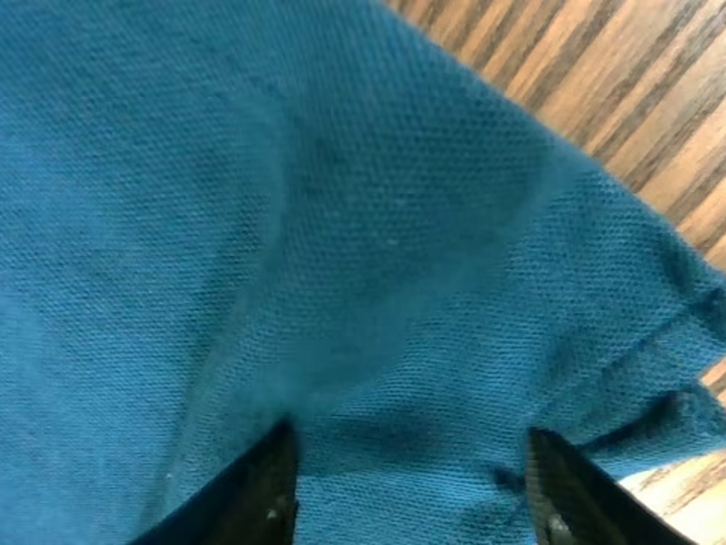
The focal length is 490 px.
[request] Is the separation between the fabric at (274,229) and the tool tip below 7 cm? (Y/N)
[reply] Y.
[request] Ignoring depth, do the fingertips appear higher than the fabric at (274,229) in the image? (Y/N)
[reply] N.
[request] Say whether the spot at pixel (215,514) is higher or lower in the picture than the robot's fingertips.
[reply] Lower.
